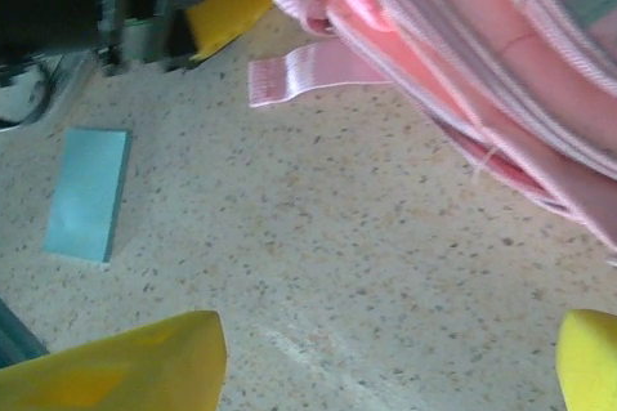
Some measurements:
Turning the image 90 degrees counterclockwise, in which half would the blue rectangle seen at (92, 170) land, bottom or top?
1: bottom 2: top
1
From the camera's perspective, if the gripper moves sideways to knock the blue rectangle aside, is the gripper side farthest from the blue rectangle its right or left?
1: right 2: left
1
